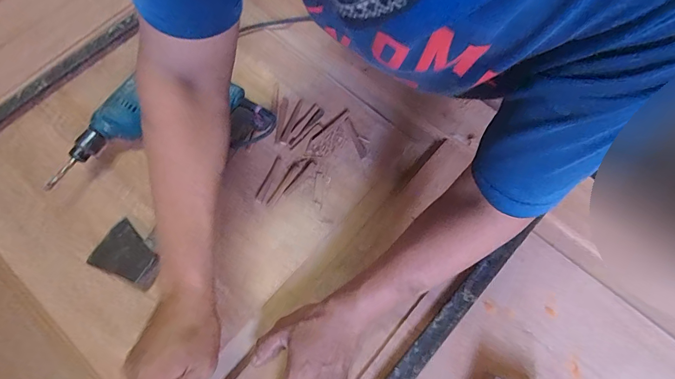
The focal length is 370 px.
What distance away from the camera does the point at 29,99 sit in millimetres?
621

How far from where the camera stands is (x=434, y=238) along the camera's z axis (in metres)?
0.406

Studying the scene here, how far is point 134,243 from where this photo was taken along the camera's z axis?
534 millimetres

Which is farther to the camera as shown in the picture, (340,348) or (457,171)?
(457,171)

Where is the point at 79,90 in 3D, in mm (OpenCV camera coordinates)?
(-451, -172, 640)

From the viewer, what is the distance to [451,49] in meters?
0.306

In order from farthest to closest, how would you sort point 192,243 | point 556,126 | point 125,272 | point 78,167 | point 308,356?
point 78,167
point 125,272
point 308,356
point 192,243
point 556,126

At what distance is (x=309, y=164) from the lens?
1.975 feet

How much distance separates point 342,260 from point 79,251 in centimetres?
39.2

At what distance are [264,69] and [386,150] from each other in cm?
26.3

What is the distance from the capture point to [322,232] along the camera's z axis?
567 millimetres

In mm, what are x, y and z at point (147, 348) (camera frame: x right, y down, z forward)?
(-184, 154, 355)

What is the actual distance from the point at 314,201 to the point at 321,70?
24.6 centimetres

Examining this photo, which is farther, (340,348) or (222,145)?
(340,348)

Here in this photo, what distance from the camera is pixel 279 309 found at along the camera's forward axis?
0.534 meters

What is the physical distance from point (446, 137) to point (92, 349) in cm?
61.5

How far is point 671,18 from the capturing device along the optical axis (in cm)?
19.9

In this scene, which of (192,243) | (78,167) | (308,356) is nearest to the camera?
(192,243)

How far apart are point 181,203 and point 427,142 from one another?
1.320 feet

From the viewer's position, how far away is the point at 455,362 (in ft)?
1.690

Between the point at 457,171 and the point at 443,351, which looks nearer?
the point at 443,351

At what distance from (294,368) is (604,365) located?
430 mm

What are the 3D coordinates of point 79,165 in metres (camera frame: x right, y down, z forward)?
(-0.411, -0.039, 0.585)
